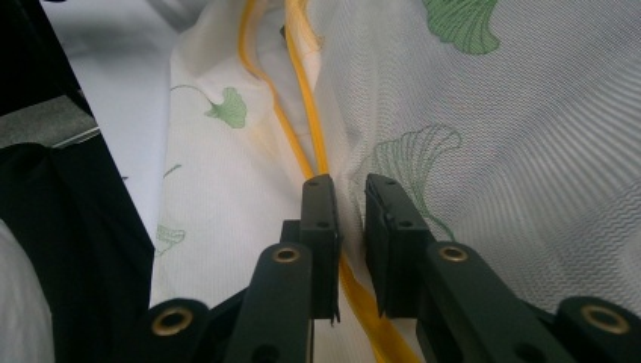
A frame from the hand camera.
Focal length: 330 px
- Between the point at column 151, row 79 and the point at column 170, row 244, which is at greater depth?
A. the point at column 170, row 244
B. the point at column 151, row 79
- B
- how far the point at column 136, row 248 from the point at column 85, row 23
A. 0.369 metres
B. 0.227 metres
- B
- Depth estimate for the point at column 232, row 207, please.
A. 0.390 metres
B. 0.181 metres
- B
